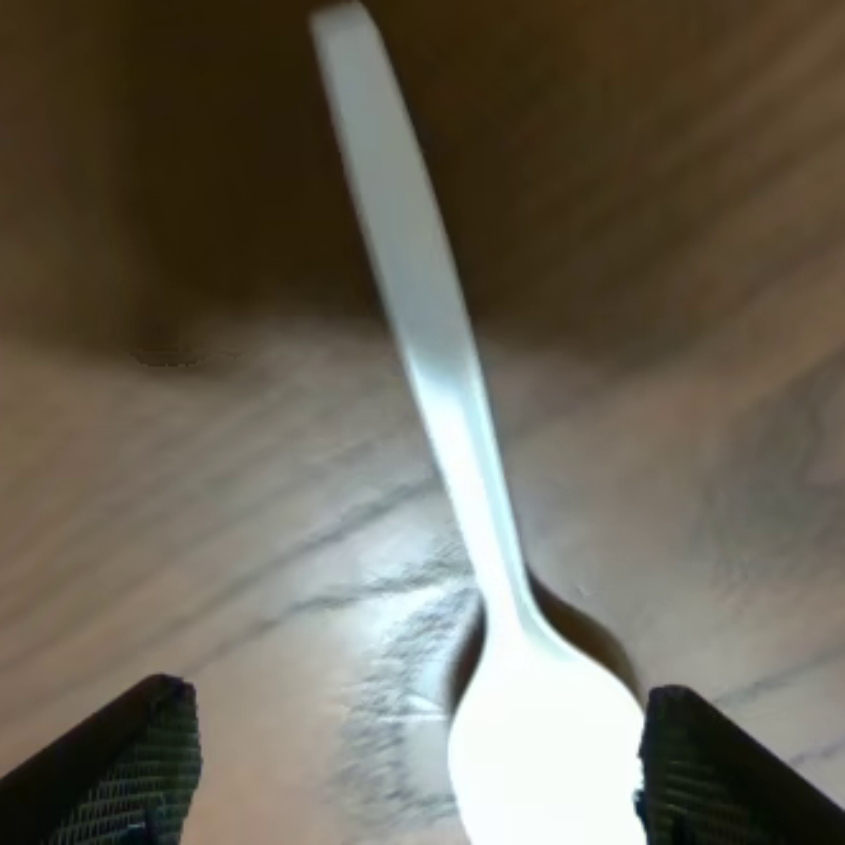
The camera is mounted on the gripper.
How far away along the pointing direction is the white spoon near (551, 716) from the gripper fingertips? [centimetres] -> 5.1 cm.
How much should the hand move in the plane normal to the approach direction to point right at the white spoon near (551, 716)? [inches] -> 1.0 in right; 1.7 in down.
